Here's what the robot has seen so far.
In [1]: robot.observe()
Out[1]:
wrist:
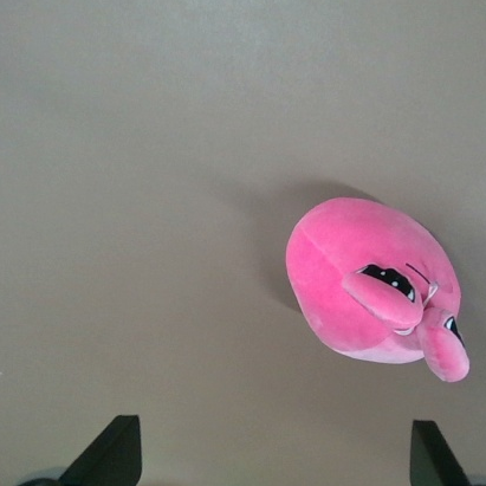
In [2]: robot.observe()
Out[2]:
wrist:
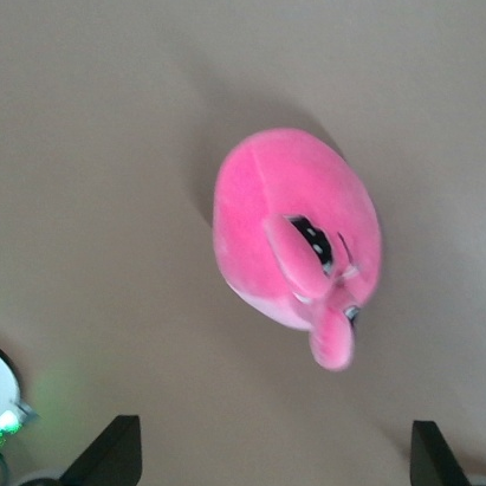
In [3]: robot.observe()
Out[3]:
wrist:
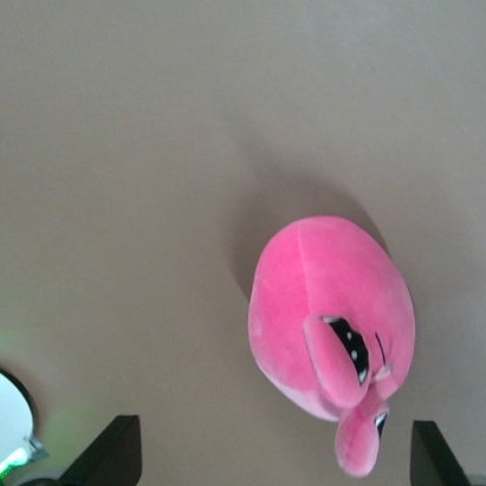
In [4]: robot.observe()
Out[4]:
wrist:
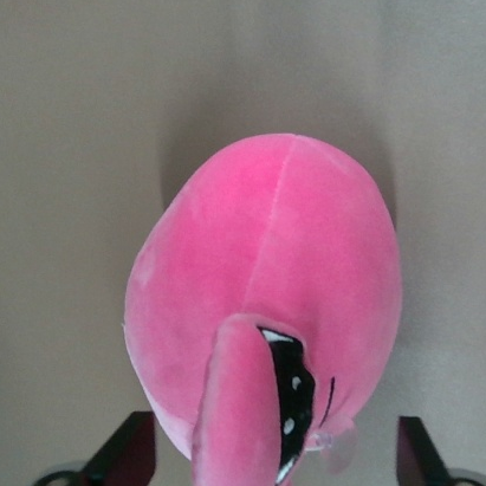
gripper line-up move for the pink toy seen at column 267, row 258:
0.4 centimetres left, 6.7 centimetres up.
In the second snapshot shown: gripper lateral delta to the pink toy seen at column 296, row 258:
0.4 centimetres right.
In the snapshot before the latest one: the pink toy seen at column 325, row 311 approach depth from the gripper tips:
17.5 centimetres.
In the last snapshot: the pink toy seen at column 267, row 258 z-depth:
18.0 centimetres.
